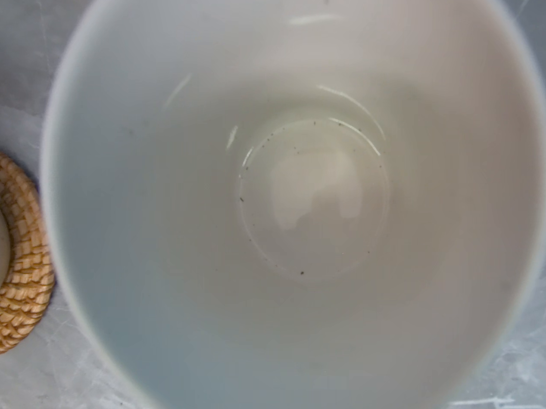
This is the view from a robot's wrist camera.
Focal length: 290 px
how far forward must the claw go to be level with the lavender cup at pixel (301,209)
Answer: Roughly 0.057 m.
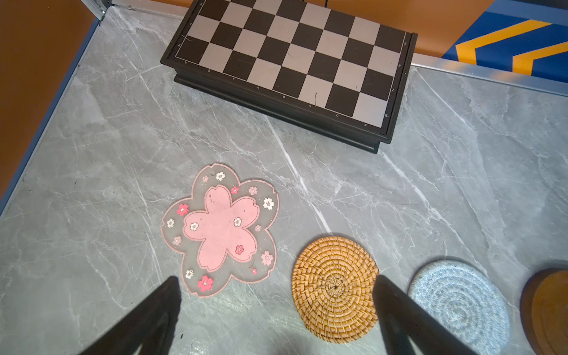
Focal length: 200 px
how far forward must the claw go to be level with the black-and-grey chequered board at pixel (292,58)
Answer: Roughly 0.241 m.
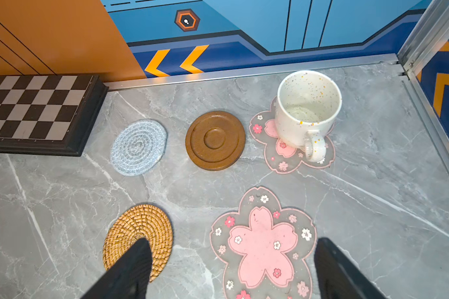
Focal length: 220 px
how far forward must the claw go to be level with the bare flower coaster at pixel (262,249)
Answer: Roughly 0.148 m.
